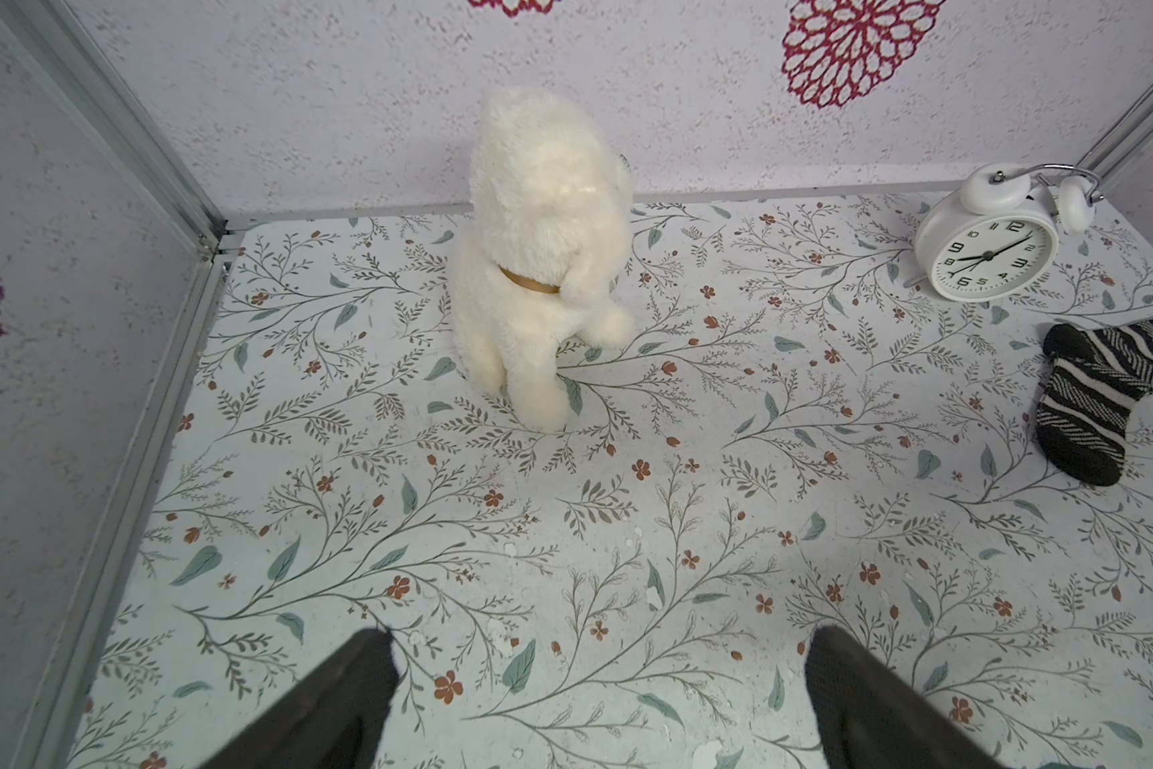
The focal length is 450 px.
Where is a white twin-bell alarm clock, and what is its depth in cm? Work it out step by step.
Pixel: (988, 235)
Opposite edges: (968, 177), (1047, 268)
Span in the image = √((1047 - 968)² + (268 - 177)²) = 121 px
Physical span ≈ 11.5 cm
Depth = focal length × physical span / span in the image = 450 × 11.5 / 121 = 42.8 cm
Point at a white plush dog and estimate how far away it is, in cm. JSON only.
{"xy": [542, 252], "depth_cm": 27.8}
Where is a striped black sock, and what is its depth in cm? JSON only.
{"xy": [1121, 363], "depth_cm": 47.4}
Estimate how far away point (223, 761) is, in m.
0.062
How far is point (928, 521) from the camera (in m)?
0.383
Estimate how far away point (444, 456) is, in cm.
38.2
